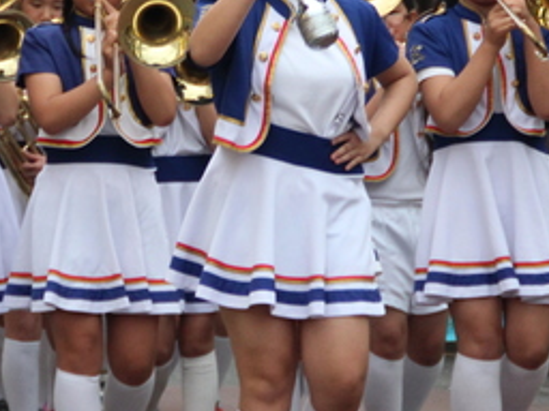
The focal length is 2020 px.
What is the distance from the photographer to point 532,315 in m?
7.01

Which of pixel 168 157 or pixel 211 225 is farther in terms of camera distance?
pixel 168 157

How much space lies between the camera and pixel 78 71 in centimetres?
701

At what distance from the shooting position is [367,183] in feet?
26.2

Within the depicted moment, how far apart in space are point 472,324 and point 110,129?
1.41 meters

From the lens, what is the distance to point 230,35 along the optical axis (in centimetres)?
567

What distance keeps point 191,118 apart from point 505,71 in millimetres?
1705

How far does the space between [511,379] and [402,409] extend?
0.92 metres

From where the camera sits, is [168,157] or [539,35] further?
[168,157]

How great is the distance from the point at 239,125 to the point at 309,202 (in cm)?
30

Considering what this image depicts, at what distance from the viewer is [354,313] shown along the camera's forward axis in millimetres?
5703

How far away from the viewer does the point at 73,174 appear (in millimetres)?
7011

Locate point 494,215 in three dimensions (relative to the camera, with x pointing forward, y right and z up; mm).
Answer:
(6955, 746, -32)

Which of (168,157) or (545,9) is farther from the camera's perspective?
(168,157)

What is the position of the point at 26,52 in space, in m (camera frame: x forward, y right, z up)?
(6.99, -0.86, 0.53)

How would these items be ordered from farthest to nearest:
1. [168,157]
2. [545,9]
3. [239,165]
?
[168,157], [545,9], [239,165]

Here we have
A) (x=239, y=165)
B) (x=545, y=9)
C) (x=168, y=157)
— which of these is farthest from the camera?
(x=168, y=157)

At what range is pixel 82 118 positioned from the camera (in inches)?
272

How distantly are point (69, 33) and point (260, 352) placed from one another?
1.74 m

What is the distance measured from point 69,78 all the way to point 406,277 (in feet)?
5.29

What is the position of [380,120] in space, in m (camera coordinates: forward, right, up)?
(6.00, 0.31, 0.25)

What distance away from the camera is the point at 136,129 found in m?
6.98

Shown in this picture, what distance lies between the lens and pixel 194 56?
19.0ft
